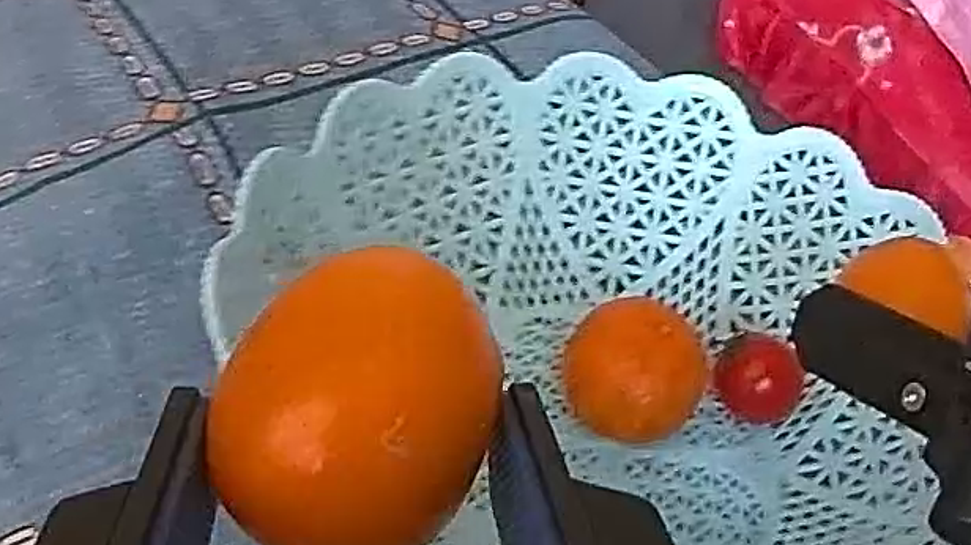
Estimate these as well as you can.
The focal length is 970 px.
If a portrait-mode effect kept the foreground crisp and blurred the background, which of the red fruit seen at (760,380) or the orange seen at (349,422) would end up sharper?
The orange

Which way, right or left in the camera view, would the red fruit seen at (760,380) need to slide to close the horizontal gap with the orange seen at (349,422)?
Left

If this image were shown on a transparent display and viewed from its front, is the orange seen at (349,422) to the left or right of the red fruit seen at (760,380)?
Left

